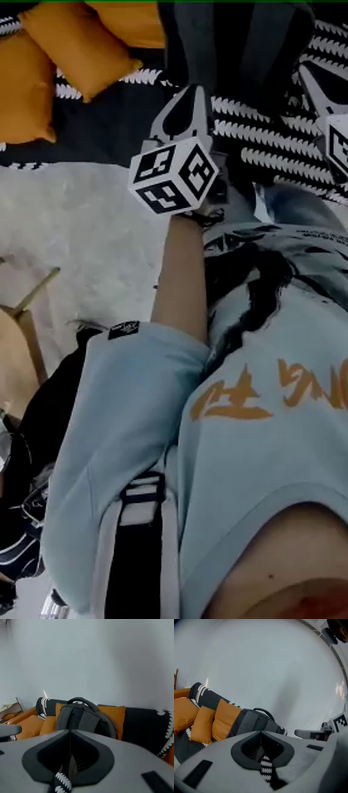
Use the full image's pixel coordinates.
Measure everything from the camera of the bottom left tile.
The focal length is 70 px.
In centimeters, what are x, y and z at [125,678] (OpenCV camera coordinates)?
(20.0, -13.3, 36.1)

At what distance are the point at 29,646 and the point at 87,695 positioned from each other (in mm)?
958

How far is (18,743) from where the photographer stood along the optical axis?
5.0cm

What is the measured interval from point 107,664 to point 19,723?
1.213m

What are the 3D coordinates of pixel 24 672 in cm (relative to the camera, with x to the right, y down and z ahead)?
(-105.8, -55.4, 90.9)

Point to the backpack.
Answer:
[81,715]

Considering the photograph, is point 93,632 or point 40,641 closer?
point 93,632

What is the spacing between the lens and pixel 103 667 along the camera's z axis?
1.265 ft

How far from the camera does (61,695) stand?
686 millimetres

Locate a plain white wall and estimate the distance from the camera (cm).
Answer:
[108, 629], 25.3 cm

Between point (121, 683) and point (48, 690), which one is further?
point (48, 690)

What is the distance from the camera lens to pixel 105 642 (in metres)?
0.302

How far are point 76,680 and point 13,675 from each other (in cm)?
149.4

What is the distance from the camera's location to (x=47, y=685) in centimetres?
72.8

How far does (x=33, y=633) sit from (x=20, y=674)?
104.2cm

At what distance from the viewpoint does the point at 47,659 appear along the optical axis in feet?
1.799

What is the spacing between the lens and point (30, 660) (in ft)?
2.258

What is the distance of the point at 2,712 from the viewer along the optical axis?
86.0 centimetres
